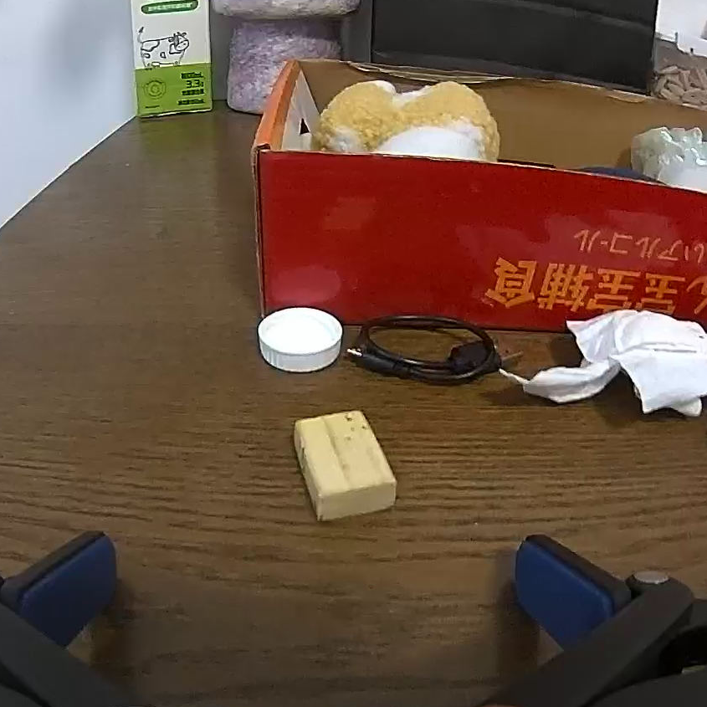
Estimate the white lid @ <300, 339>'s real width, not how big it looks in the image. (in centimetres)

3.0

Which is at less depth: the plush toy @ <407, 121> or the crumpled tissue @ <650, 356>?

crumpled tissue

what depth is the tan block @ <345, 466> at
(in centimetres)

17.0

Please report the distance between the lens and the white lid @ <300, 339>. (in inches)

8.8

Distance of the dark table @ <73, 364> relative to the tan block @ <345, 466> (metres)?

0.120

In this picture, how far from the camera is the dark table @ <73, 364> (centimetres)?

22.8

